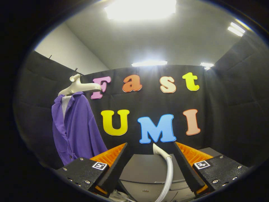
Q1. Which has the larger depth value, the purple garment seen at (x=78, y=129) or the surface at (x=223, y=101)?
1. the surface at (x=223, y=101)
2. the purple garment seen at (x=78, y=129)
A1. 1. the surface at (x=223, y=101)

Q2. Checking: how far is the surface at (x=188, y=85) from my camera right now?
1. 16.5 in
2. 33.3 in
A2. 2. 33.3 in

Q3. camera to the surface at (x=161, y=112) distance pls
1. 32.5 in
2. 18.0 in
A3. 1. 32.5 in

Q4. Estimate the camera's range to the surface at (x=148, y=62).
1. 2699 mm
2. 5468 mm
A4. 1. 2699 mm

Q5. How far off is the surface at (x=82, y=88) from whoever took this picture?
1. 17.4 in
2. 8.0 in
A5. 1. 17.4 in

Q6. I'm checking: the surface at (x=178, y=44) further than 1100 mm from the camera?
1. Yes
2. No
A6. 1. Yes

